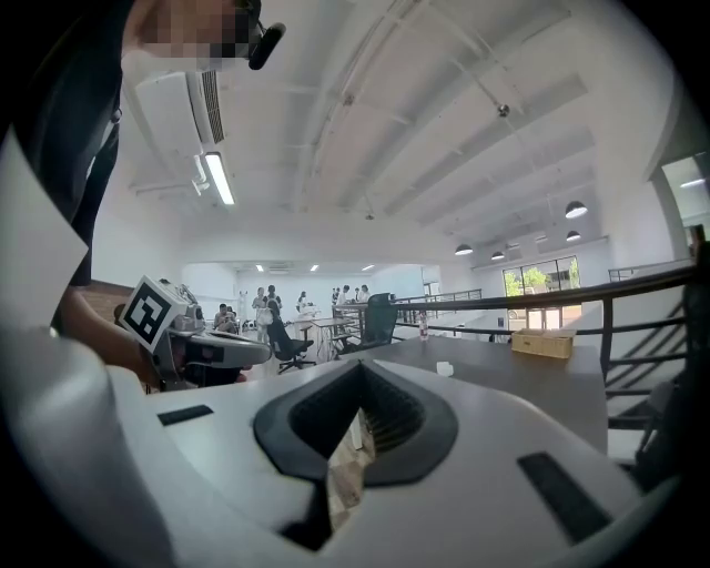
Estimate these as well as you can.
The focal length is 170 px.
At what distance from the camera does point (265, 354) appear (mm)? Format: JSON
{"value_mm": 194}
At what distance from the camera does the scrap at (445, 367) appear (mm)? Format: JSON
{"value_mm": 619}
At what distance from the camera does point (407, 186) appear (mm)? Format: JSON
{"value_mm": 3887}
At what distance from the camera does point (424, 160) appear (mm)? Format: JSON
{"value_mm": 2974}
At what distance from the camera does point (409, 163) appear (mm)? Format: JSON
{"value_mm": 3076}
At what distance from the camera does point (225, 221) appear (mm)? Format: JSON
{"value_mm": 3114}
